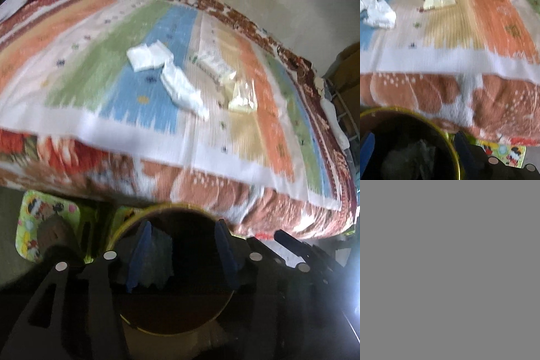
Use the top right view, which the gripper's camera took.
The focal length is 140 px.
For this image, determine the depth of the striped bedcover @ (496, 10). 28.2 cm
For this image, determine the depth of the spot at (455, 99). 21.6 cm
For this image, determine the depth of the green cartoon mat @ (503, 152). 45.2 cm
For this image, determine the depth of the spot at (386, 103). 22.7 cm
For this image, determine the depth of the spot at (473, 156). 8.5 cm
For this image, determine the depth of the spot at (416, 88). 20.8 cm
